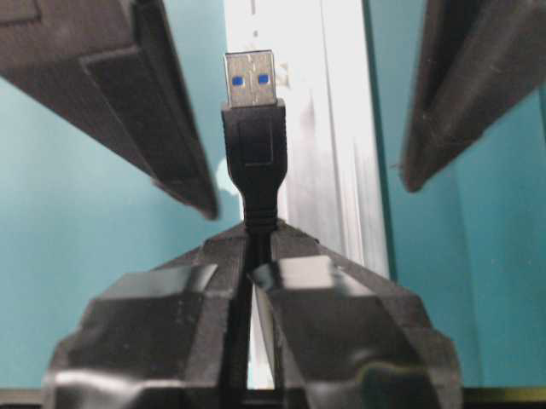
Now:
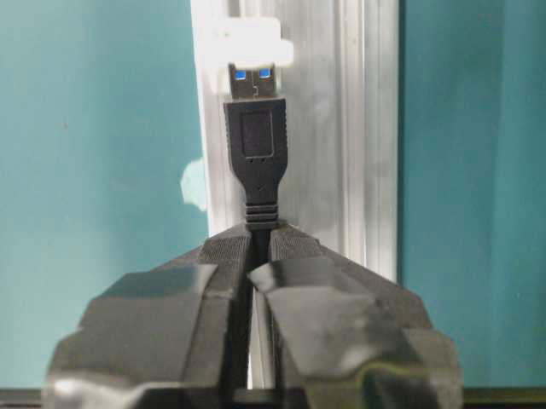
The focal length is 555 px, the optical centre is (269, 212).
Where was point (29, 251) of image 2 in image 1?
[100, 226]
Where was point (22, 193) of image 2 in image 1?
[99, 180]
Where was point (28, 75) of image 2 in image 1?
hidden
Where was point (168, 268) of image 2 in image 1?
on the gripper
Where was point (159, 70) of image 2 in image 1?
[205, 89]
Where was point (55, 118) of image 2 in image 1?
hidden
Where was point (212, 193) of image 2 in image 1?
hidden
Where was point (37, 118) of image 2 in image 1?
hidden
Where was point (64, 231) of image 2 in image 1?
[128, 209]
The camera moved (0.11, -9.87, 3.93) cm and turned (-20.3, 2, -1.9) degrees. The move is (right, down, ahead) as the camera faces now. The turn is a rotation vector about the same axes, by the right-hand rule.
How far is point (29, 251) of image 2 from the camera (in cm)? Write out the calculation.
Same point in image 1: (100, 226)
Lens distortion: small
Without the rotation = (100, 226) rotated by (20.3, -2, 1.9) degrees = (71, 15)
Parallax in y = 15 - 251 = -236 px
Pixels from centre = 15 - 212 = -197 px
Depth = (focal length * move down - pixels from centre * move ahead) / parallax = (555 * (-9.87) - (-197) * 3.93) / (-236) = (-5477.85 - (-774.21)) / (-236) = -4703.64 / (-236) = 19.9 cm
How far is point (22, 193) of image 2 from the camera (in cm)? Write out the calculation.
Same point in image 1: (99, 180)
Lens distortion: small
Without the rotation = (99, 180) rotated by (20.3, -2, 1.9) degrees = (65, -39)
Parallax in y = -39 - 193 = -232 px
Pixels from centre = -39 - 212 = -251 px
Depth = (focal length * move down - pixels from centre * move ahead) / parallax = (555 * (-9.87) - (-251) * 3.93) / (-232) = (-5477.85 - (-986.43)) / (-232) = -4491.42 / (-232) = 19.4 cm
